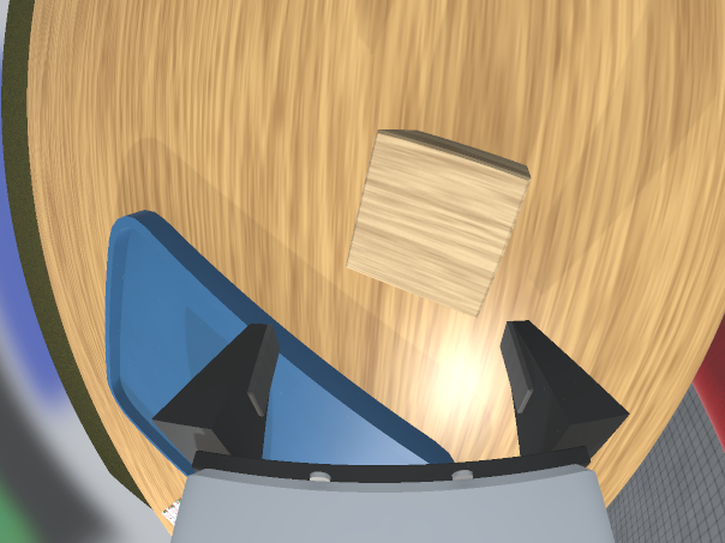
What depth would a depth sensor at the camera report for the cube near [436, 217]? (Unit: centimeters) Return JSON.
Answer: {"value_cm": 9.1}
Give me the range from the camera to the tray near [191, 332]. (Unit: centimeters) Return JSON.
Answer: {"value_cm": 21.2}
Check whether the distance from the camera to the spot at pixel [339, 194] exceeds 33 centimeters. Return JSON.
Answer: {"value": false}
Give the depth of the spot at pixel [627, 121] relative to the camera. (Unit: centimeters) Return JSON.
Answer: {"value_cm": 9.3}
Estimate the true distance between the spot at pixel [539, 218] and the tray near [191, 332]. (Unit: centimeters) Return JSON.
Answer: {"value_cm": 20.0}
